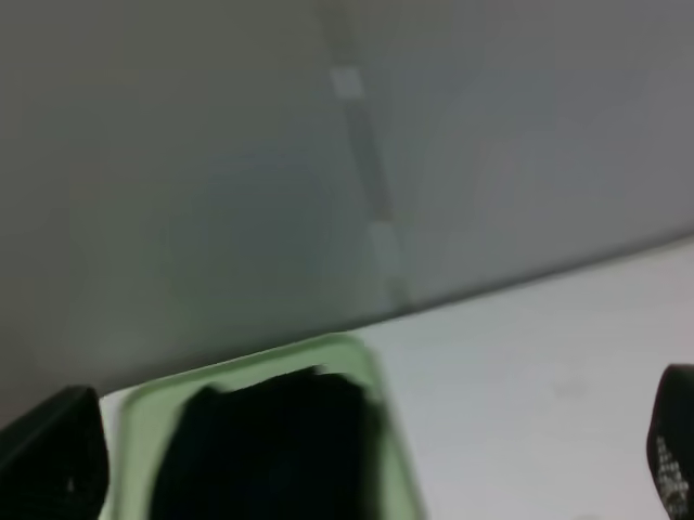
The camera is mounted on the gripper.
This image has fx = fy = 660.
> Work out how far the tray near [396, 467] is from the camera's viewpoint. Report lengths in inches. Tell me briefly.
Roughly 21.2 in from the viewpoint.
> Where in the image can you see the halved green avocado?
I'd need a view that shows the halved green avocado, and this one doesn't.
